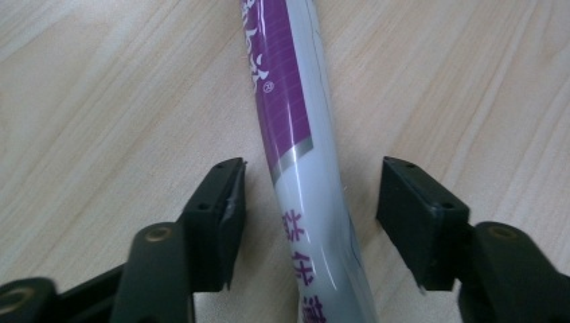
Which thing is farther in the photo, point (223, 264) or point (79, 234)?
point (79, 234)

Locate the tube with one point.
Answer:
(296, 135)

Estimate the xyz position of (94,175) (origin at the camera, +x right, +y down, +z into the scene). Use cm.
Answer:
(-7.5, 0.6, 11.4)

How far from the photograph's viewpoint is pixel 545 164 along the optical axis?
0.113 m

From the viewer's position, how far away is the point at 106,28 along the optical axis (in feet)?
0.428

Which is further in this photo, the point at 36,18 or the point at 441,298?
the point at 36,18

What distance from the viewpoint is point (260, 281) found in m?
0.104

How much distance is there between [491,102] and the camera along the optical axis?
0.392 feet

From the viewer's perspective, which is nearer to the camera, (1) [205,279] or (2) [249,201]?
(1) [205,279]

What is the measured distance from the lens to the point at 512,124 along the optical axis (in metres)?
0.117

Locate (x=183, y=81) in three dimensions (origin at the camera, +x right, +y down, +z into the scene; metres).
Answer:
(-0.043, -0.034, 0.124)

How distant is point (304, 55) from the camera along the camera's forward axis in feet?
0.275

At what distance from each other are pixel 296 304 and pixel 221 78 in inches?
3.69

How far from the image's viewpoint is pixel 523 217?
0.354 feet

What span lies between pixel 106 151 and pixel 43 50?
0.058 metres

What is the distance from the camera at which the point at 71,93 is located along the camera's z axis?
4.85 inches

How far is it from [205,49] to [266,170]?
6.1cm

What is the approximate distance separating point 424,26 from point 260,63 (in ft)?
0.290
